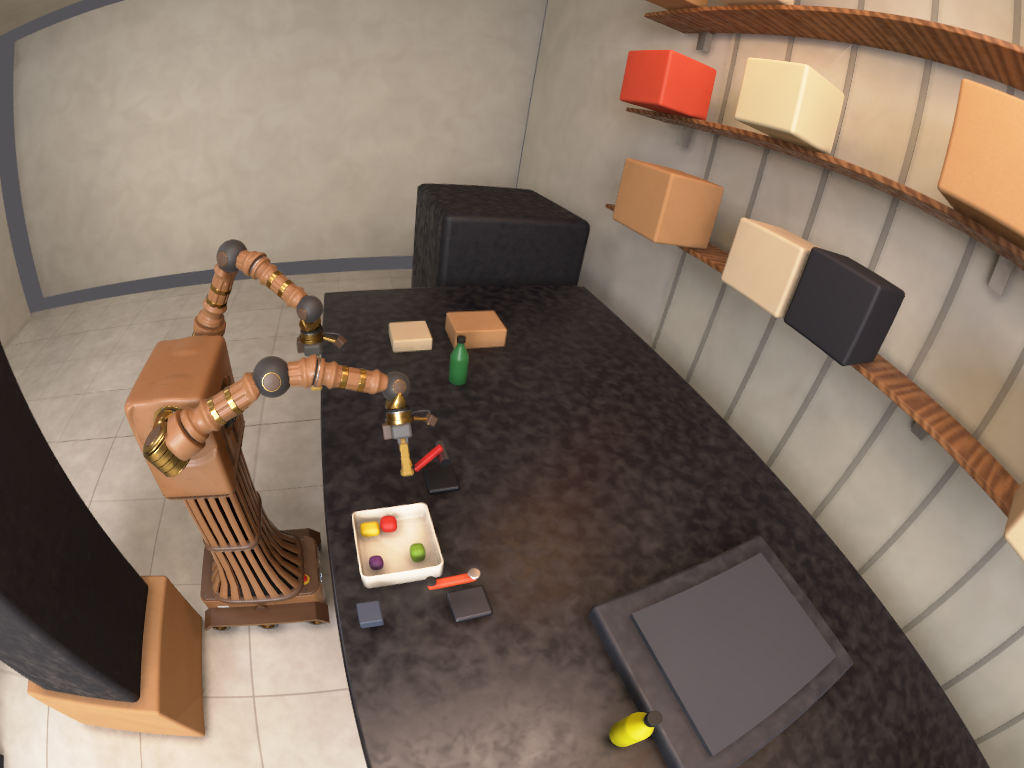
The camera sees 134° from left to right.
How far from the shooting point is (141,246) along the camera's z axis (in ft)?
11.811

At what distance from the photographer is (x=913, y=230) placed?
1032mm

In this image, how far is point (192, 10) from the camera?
2371 mm

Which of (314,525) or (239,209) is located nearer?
(314,525)

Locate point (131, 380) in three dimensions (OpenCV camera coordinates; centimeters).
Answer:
(-290.7, -2.7, 244.3)

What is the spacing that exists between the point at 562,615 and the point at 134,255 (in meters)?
5.673

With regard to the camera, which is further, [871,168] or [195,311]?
[195,311]

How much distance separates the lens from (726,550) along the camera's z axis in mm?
1094

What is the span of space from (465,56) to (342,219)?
90.94 inches

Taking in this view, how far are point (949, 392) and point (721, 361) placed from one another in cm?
120.2

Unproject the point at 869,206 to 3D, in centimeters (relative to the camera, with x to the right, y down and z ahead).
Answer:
(138.0, -68.5, 118.7)

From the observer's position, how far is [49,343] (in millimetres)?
2549

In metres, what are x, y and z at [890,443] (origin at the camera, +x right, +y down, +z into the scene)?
(1.452, 0.228, 1.220)

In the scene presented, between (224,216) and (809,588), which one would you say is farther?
(224,216)

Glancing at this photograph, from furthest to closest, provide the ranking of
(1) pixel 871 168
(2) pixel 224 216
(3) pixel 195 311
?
(2) pixel 224 216, (3) pixel 195 311, (1) pixel 871 168

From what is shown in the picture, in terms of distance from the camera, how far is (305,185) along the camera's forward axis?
4.080 metres

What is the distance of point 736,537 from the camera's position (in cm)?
113.6

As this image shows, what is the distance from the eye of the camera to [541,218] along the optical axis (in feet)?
8.060

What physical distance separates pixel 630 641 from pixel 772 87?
1671 millimetres

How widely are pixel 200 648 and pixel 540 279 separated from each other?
269.2 cm

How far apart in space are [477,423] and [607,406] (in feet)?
1.649

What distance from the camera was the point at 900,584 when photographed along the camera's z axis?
1113 mm

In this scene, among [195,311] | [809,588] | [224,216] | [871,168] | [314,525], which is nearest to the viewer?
[809,588]
